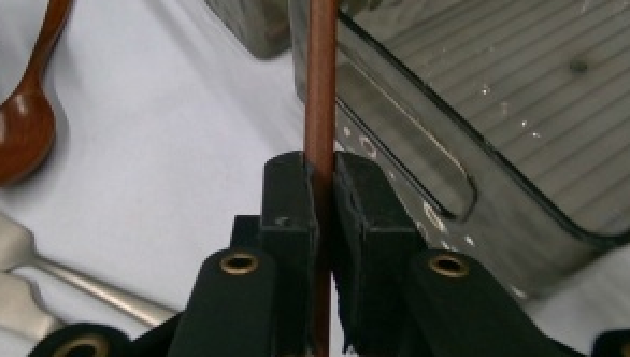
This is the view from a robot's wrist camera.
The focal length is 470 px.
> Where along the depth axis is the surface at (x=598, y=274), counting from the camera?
19.4cm
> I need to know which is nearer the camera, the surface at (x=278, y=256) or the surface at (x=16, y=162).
The surface at (x=278, y=256)
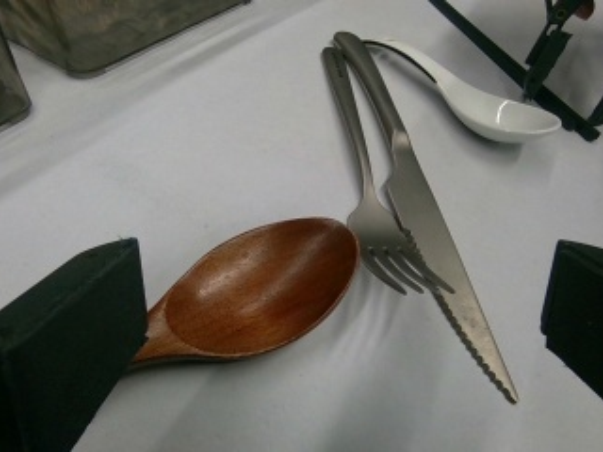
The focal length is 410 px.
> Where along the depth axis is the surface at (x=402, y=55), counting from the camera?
25.0cm
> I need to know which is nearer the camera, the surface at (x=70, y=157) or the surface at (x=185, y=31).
The surface at (x=70, y=157)
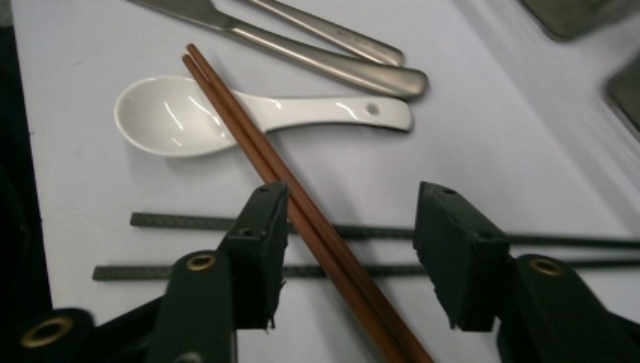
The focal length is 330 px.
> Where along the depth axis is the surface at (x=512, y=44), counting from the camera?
16.7cm
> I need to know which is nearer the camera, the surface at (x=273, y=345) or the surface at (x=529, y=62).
The surface at (x=273, y=345)
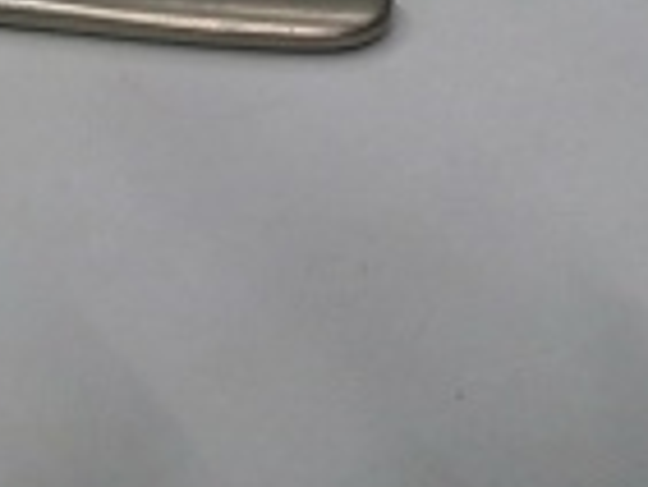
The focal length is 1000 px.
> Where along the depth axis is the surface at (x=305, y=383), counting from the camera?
13.9cm
